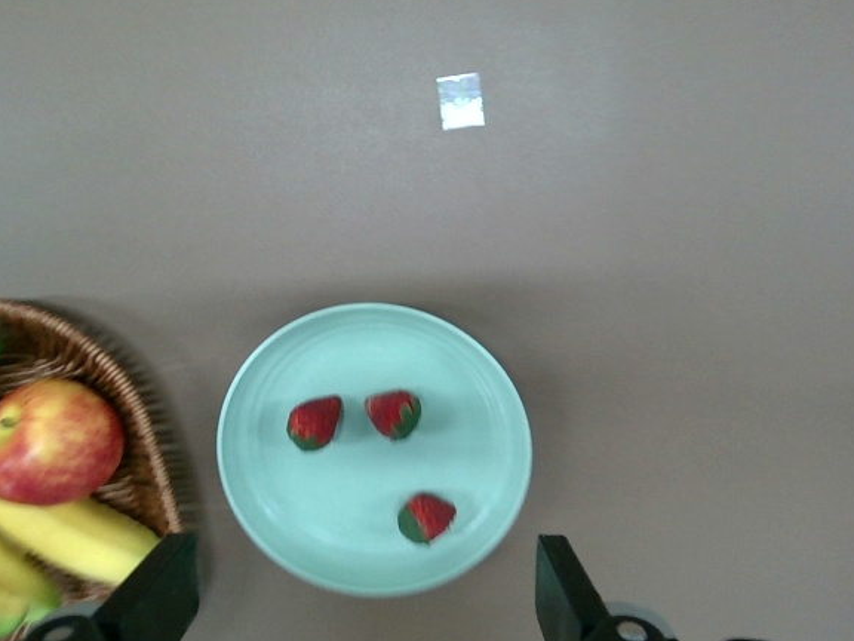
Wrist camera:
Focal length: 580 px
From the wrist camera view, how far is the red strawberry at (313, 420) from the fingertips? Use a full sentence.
The distance from the fingertips to the red strawberry at (313, 420) is 192 mm.
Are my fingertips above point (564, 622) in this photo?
Yes.
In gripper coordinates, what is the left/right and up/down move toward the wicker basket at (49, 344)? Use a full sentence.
The sideways and vertical offset from the gripper's axis to the wicker basket at (49, 344) is 212 mm left and 36 mm up.
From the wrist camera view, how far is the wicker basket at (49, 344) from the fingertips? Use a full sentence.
The distance from the fingertips to the wicker basket at (49, 344) is 291 mm.
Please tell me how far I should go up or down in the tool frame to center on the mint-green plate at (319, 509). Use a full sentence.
The up/down offset of the mint-green plate at (319, 509) from the tool axis, in gripper coordinates, is 80 mm down.
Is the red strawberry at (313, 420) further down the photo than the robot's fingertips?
No.
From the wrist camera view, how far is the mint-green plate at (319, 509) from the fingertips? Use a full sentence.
The distance from the fingertips to the mint-green plate at (319, 509) is 240 mm.
